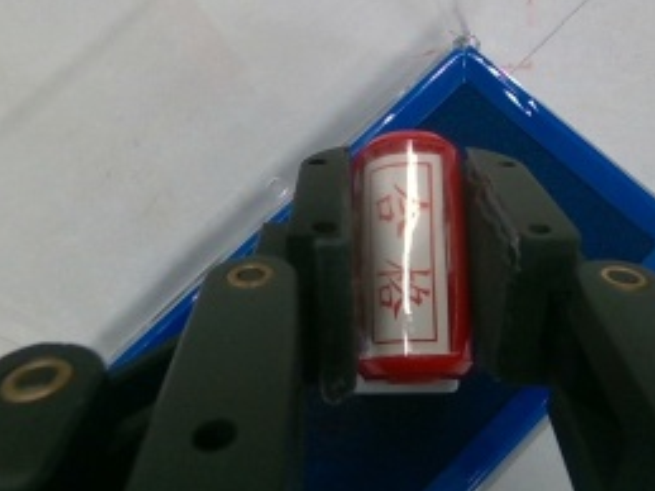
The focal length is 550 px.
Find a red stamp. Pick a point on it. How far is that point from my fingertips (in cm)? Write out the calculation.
Where the fingertips would meet: pixel (393, 224), depth ≈ 10.8 cm
Red stamp: pixel (408, 269), depth ≈ 10.0 cm
Ahead = object depth − fingertip depth = 10.0 − 10.8 = -0.8 cm
Right of the fingertips ≈ 0.2 cm
Down from the fingertips ≈ 0.8 cm
Distance = √(ahead² + right² + down²) = √((-0.8)² + 0.2² + 0.8²) = 1.1 cm
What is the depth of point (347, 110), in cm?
16.8
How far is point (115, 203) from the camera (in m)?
0.166
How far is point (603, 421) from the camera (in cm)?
7.2
